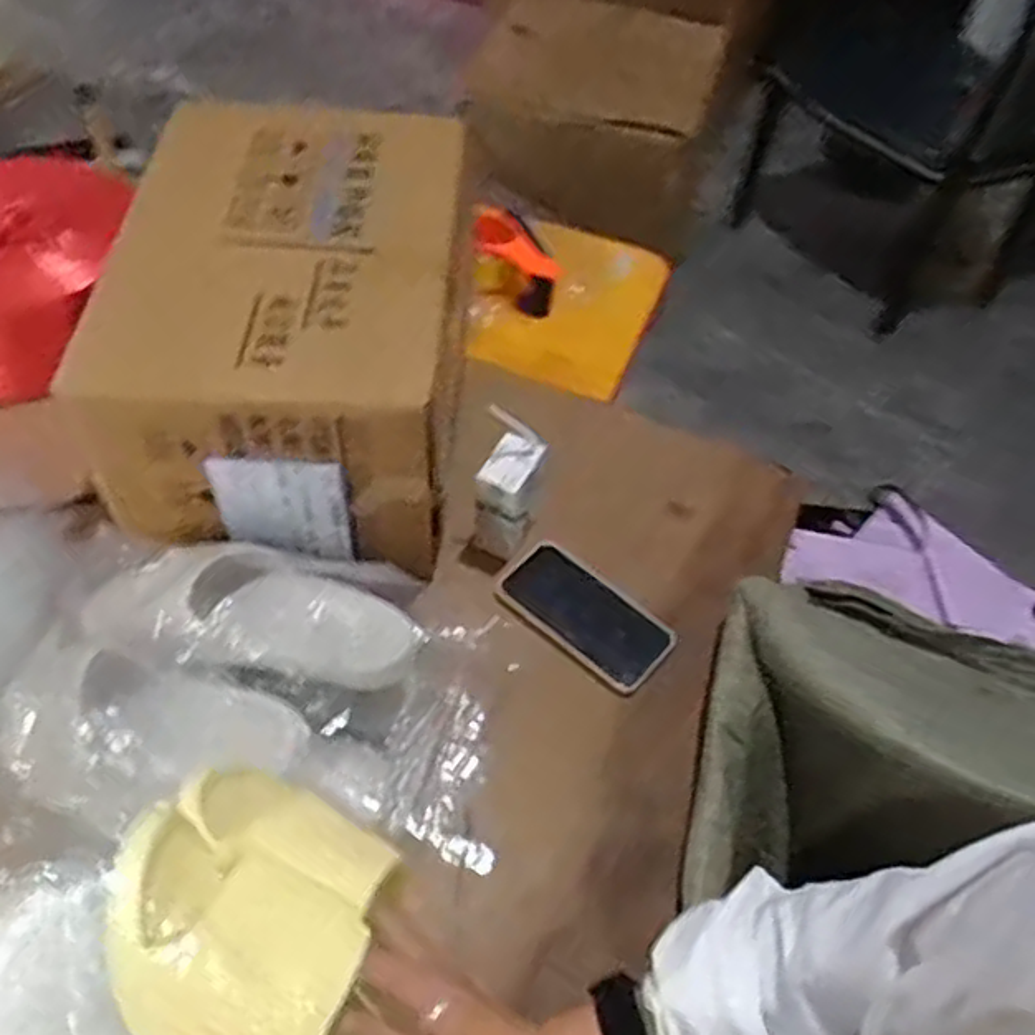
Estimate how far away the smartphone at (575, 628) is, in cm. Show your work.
Opposite edges: (512, 563), (653, 673)
Actual span parallel to the image plane ≈ 16.7 cm
Span in the image = √((653 - 512)² + (673 - 563)²) = 179 px
Focal length ≈ 960 px
Distance from the camera = focal length × actual span / span in the image = 960 × 16.7 / 179 = 89.6 cm
